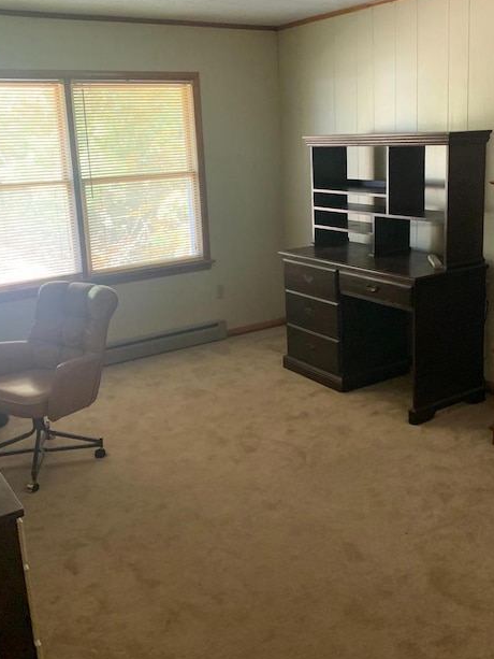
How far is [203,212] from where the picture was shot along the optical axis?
5321 millimetres

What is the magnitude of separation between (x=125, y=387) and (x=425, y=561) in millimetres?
2537

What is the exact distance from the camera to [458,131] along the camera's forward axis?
372cm

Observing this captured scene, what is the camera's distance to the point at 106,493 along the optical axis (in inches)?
131

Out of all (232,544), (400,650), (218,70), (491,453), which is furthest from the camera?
(218,70)

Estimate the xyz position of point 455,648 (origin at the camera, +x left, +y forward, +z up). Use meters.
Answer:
(-0.67, 2.23, -1.01)

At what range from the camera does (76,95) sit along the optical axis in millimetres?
4651

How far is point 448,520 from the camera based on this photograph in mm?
2908

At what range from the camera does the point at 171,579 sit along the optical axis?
267 cm

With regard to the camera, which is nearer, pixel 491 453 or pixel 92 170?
pixel 491 453

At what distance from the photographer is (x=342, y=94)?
485 cm

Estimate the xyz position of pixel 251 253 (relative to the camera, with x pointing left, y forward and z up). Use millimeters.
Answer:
(-41, 5661, 637)

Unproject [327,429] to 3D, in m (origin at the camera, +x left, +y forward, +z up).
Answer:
(-0.45, 3.84, -0.55)

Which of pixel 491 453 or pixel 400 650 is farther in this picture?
pixel 491 453

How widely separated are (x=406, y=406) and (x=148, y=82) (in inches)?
115

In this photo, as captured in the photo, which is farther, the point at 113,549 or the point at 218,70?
the point at 218,70

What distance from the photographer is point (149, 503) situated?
320cm

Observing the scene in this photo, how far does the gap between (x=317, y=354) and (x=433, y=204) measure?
1.22 metres

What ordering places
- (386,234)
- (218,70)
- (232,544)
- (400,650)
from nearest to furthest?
(400,650) < (232,544) < (386,234) < (218,70)

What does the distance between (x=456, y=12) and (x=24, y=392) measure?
3231 mm

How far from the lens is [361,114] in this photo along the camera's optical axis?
4725 millimetres

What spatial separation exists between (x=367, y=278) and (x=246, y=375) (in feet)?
4.01

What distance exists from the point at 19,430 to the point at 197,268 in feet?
6.29
